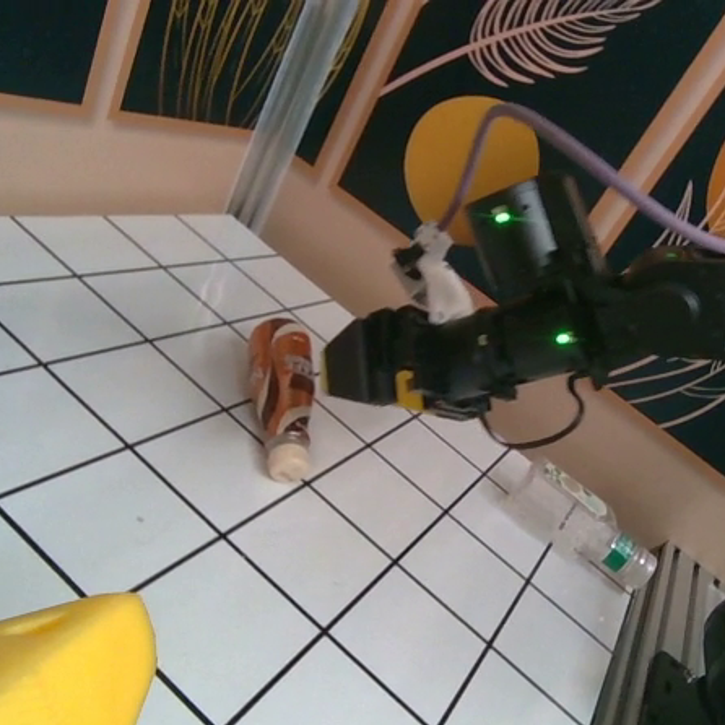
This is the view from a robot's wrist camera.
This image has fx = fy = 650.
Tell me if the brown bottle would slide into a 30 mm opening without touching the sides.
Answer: no
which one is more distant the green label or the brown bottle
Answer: green label
